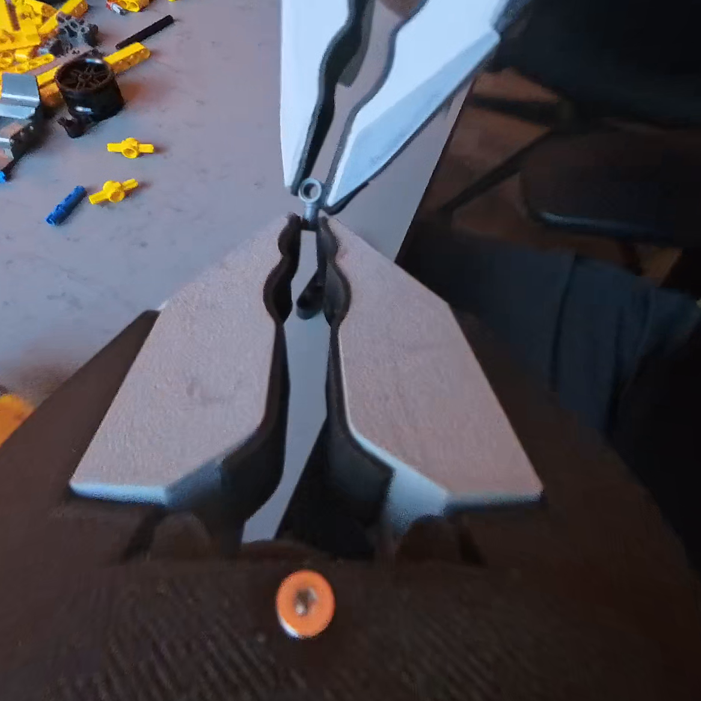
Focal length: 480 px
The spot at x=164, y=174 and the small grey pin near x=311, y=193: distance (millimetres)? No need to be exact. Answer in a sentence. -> The actual distance between the spot at x=164, y=174 and the small grey pin near x=311, y=193 is close to 127 millimeters.
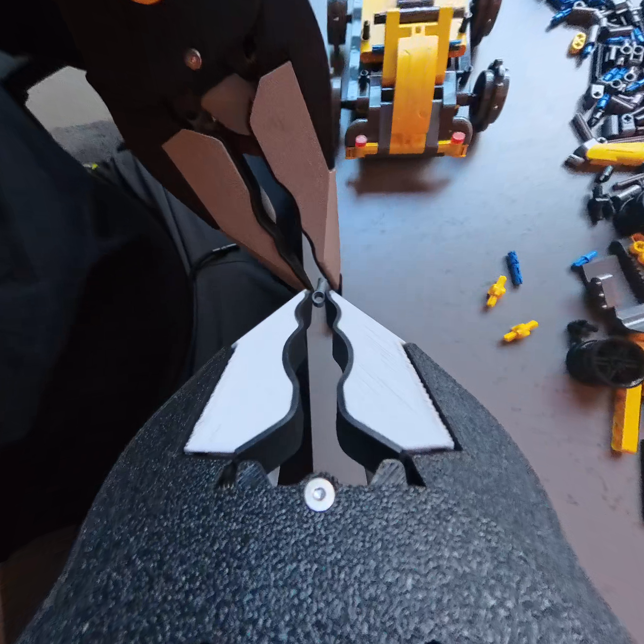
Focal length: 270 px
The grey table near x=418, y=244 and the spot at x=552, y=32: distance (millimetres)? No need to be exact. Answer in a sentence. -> The actual distance between the grey table near x=418, y=244 and the spot at x=552, y=32 is close to 214 millimeters.
